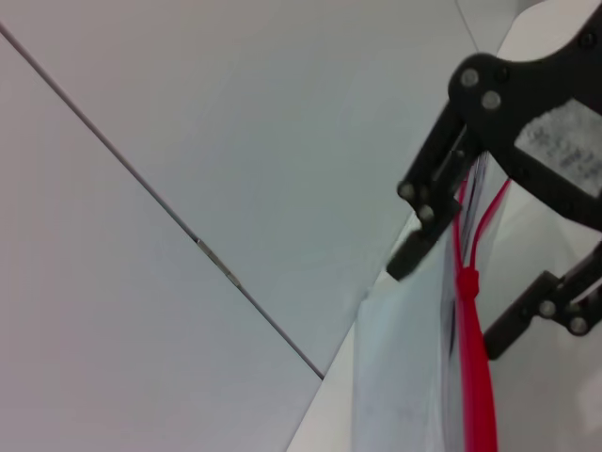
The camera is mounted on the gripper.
**Range to the spot at pixel (338, 303)? [inches] Round it.**
Approximately 19 inches.

**The spot at pixel (384, 238) or the spot at pixel (167, 114): which one is nearer the camera?**
The spot at pixel (167, 114).

**For this photo, is the spot at pixel (487, 250) or the spot at pixel (88, 219) closer to the camera?**
The spot at pixel (88, 219).

**Which one is closer to the lens, the spot at pixel (403, 423) or the spot at pixel (55, 234), in this image?**
The spot at pixel (55, 234).

**How far is the spot at pixel (88, 219) to the spot at pixel (403, 423)? [inches] Round it.**
Approximately 10 inches.

**What is the Euclidean distance between the spot at pixel (55, 234) and the spot at pixel (487, 250)? [inches] Round it.**
Approximately 13 inches.

